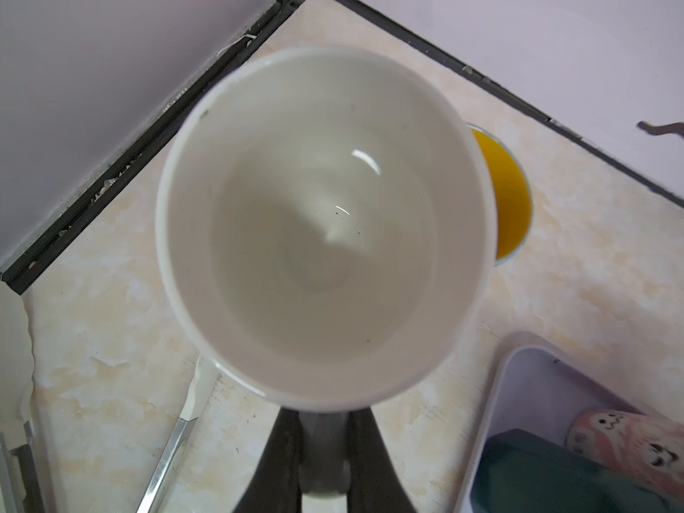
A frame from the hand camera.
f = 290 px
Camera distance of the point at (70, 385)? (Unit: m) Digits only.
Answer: 0.188
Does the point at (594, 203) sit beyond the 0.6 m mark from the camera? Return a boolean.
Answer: False
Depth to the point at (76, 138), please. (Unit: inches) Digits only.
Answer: 9.6
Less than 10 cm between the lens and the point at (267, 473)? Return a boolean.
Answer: True
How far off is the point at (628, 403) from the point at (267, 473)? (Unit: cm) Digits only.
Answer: 32.7
